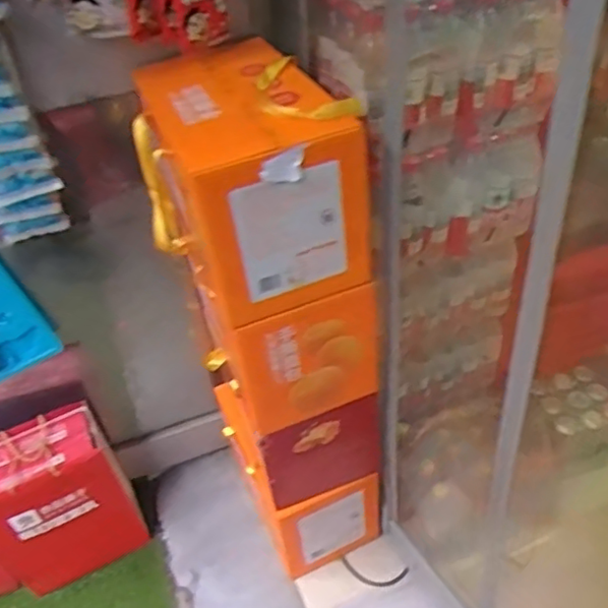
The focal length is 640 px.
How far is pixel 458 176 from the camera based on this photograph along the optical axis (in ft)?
3.703

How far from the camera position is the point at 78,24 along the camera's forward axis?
0.965m

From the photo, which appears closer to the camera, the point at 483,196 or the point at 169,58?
the point at 169,58

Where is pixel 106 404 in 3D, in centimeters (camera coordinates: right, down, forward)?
(-55.7, 28.2, 180.0)

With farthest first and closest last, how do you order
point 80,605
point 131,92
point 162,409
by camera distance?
point 162,409 → point 80,605 → point 131,92

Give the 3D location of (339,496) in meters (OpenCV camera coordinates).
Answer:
(0.076, 0.418, 1.386)

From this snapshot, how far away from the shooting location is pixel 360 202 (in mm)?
910

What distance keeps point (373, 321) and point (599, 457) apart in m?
1.001

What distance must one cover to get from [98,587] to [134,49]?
1356 millimetres

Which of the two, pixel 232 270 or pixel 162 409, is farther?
pixel 162 409

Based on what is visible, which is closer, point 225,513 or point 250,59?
point 250,59

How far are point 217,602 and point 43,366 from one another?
729 millimetres

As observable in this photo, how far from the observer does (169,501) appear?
1835 mm

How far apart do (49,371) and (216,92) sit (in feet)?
3.315

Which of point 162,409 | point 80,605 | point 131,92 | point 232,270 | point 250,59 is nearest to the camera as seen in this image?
point 232,270

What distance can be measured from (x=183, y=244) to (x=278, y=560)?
844mm

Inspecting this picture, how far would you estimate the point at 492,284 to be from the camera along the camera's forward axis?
4.400 ft

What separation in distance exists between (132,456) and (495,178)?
47.68 inches

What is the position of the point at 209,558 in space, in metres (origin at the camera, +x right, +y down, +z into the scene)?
(-0.240, 0.651, 1.632)

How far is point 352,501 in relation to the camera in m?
1.410

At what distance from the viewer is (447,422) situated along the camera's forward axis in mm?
1567

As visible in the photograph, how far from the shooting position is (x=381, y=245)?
0.994 m

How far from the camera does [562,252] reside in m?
1.576
